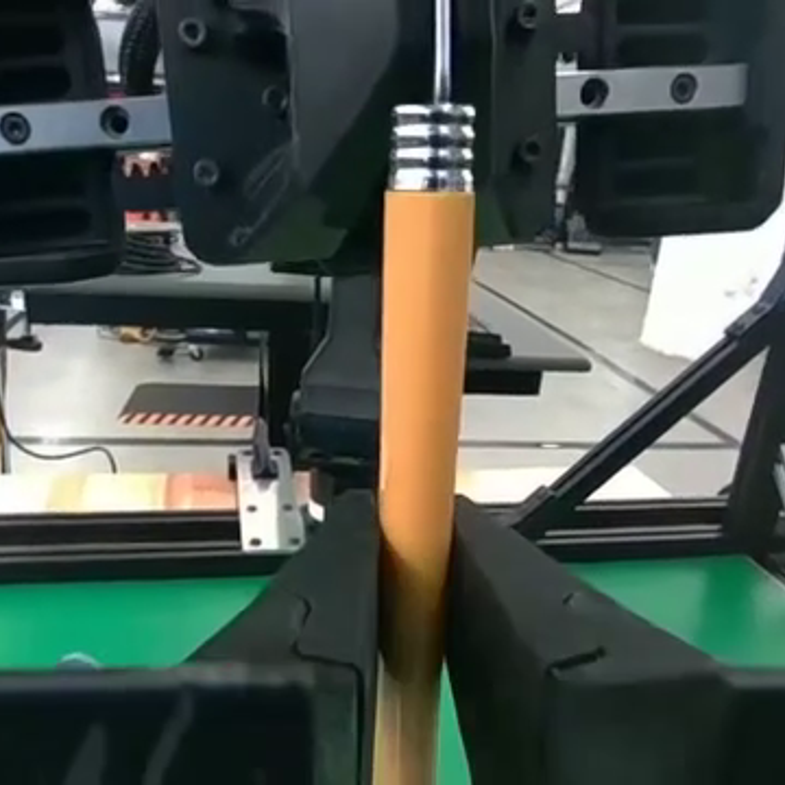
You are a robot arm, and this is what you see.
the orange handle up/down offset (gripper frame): 22 mm up
